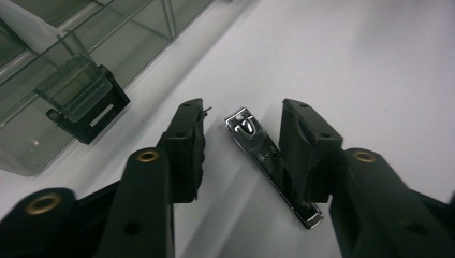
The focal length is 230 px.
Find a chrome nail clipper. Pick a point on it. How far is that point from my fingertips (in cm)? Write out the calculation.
Where the fingertips would meet: at (237, 118), depth ≈ 10.8 cm
Chrome nail clipper: at (272, 161), depth ≈ 9.8 cm
Ahead = object depth - fingertip depth = 9.8 - 10.8 = -1.0 cm
Right of the fingertips ≈ 1.4 cm
Down from the fingertips ≈ 1.8 cm
Straight-line distance = √(ahead² + right² + down²) = √((-1.0)² + 1.4² + 1.8²) = 2.5 cm
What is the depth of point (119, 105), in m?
0.106
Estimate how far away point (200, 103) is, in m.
0.088
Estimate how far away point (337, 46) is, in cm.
13.7
